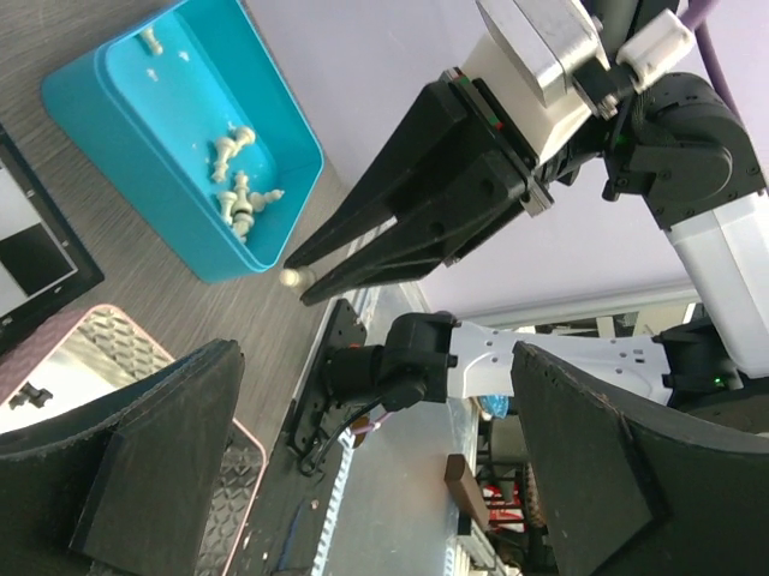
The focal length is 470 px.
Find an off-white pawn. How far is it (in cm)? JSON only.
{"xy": [225, 144], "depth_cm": 41.8}
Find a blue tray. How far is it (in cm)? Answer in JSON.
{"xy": [185, 93], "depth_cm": 40.4}
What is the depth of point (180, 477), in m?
0.102
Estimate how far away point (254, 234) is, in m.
0.435
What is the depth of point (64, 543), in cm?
6.6
